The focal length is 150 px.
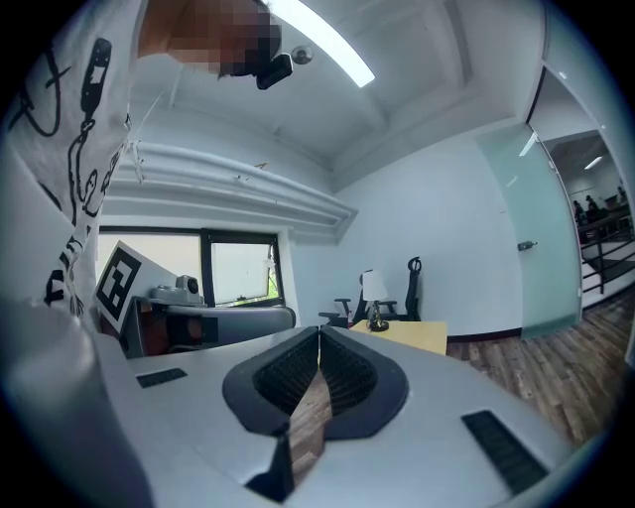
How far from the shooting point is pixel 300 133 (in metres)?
2.020

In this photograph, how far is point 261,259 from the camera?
1988 millimetres

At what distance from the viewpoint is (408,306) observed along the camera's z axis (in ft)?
4.577

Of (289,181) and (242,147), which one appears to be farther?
(242,147)

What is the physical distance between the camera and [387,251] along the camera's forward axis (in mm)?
1934

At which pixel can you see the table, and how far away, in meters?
(412, 334), 0.682 meters

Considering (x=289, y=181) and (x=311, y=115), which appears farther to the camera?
(x=311, y=115)

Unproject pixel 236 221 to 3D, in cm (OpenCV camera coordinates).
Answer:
(-86.2, -32.3, 143.5)

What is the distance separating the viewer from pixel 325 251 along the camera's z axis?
2.304m

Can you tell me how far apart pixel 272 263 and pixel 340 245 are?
1156 mm

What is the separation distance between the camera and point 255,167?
1106mm

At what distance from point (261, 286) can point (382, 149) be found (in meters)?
2.733

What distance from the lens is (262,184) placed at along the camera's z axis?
4.420 feet

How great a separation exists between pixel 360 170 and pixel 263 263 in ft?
6.910

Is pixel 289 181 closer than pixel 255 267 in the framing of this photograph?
Yes

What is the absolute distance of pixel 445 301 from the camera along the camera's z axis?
4.582ft

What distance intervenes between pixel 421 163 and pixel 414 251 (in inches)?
46.12

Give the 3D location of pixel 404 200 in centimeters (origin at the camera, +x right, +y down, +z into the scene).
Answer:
(112.1, -68.0, 175.5)
